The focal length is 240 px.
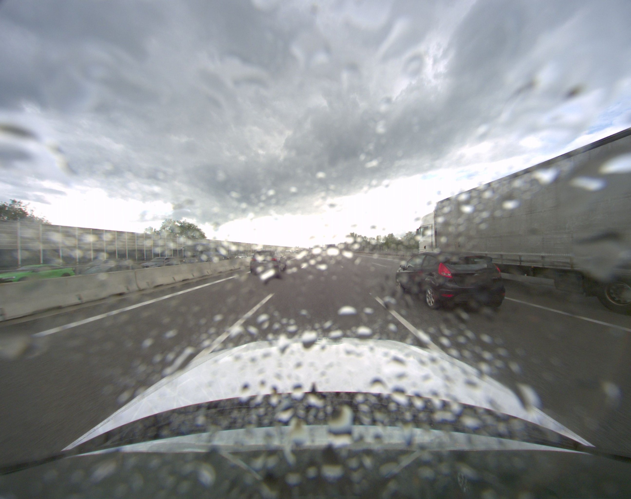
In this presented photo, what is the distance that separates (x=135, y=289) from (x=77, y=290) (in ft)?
6.49

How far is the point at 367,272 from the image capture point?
1525 centimetres

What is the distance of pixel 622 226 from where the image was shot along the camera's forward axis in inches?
200

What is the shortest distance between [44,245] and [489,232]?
1744 inches

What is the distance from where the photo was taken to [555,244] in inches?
256

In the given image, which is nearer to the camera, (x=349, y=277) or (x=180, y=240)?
(x=349, y=277)

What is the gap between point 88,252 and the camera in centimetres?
3360

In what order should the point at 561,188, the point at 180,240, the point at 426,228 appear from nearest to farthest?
1. the point at 561,188
2. the point at 426,228
3. the point at 180,240

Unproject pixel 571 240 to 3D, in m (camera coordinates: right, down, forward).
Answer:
(6.51, -0.19, 6.11)

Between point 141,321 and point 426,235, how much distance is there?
1444 centimetres

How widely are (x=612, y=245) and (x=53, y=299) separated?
13.7 meters

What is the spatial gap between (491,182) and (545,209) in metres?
2.49

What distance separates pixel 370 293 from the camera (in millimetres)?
8058

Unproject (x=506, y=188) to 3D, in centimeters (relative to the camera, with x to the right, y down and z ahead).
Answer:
(660, -209, 837)

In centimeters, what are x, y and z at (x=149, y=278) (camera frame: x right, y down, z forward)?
(-710, 125, 985)

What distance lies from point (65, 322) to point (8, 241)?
113ft

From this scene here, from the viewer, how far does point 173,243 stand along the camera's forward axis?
53.1 meters

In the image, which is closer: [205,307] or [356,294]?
[205,307]

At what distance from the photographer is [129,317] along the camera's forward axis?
218 inches

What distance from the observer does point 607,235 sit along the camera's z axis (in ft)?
17.6

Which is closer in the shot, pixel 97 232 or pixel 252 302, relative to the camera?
pixel 252 302

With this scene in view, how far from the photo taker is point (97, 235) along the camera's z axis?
3529 centimetres

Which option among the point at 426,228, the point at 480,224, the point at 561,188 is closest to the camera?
the point at 561,188
